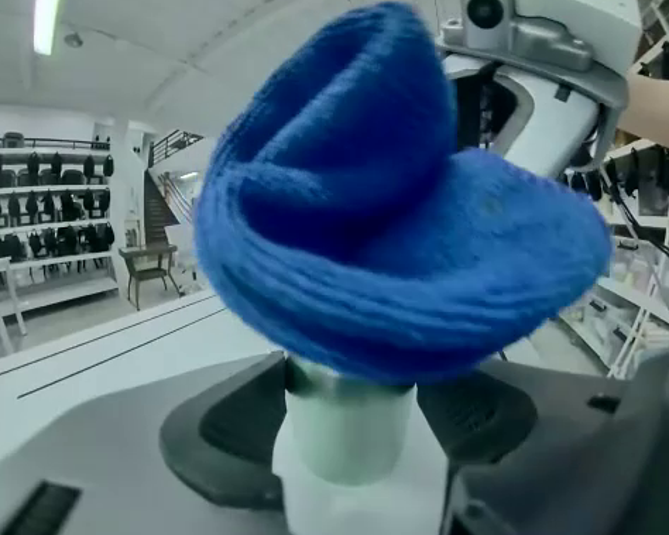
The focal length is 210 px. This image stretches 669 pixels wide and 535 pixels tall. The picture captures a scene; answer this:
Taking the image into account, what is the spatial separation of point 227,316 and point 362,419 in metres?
0.33

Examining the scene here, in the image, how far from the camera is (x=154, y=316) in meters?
0.31

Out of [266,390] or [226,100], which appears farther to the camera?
[226,100]

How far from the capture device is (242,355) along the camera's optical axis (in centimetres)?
24.9

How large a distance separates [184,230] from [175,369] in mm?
3084

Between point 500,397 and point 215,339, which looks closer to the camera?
point 500,397

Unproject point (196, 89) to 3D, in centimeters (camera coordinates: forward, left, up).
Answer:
(211.1, 200.4, 243.4)

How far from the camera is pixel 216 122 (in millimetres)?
3203

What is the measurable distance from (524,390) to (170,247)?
295.0 centimetres

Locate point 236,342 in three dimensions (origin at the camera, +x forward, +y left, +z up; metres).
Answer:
(0.274, 0.133, -0.103)

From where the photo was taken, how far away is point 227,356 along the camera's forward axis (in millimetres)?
244

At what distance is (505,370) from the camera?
0.185 ft

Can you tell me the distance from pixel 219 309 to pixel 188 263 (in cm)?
265.7

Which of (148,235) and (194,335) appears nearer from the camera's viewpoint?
(194,335)

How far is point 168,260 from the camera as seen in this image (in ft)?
7.29

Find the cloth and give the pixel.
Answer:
(386, 244)

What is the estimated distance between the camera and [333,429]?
0.07 metres

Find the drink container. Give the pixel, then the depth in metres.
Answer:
(347,432), 0.071 metres

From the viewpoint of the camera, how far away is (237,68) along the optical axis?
6.028 feet
